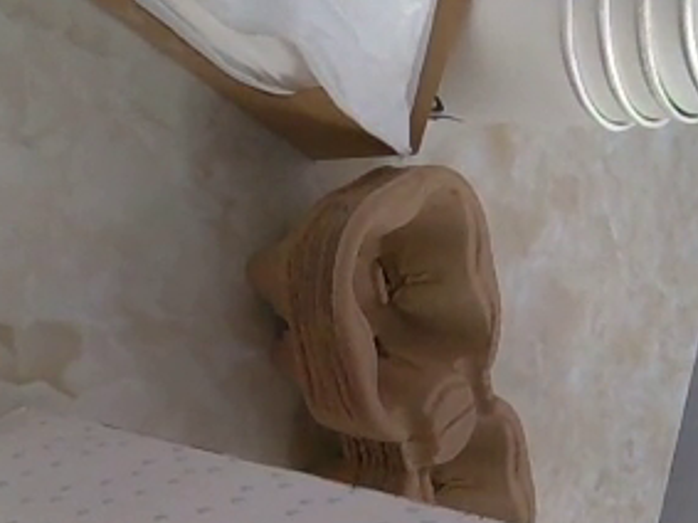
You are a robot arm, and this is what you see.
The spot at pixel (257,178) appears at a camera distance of 43 cm.
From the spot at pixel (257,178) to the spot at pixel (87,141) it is 9 cm.
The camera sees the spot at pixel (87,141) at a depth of 37 cm.
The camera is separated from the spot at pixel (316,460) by 46 cm.
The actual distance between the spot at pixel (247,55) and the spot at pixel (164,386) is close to 14 cm.
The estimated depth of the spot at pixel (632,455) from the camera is 74 cm.
